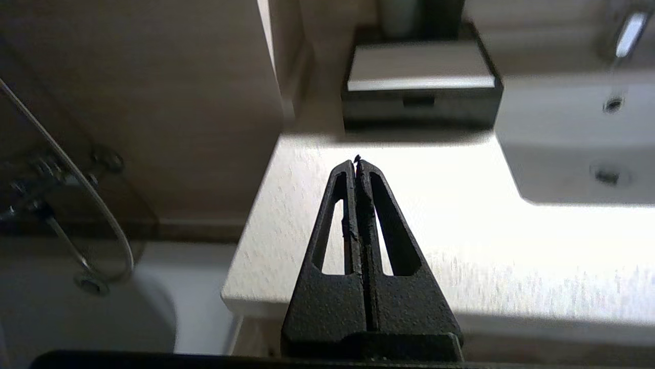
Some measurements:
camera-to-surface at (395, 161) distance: 17.7 inches
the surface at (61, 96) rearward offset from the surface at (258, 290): 8.3 inches
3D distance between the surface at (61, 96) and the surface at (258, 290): 19.9 inches
